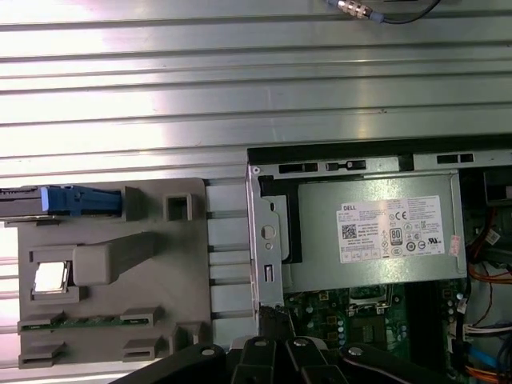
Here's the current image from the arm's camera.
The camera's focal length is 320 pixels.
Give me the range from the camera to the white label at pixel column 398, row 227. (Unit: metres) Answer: Around 0.225 m.
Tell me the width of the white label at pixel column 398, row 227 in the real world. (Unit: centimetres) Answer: About 4.1 cm.
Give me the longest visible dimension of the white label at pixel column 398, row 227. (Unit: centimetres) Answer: Looks like 7.6 cm.
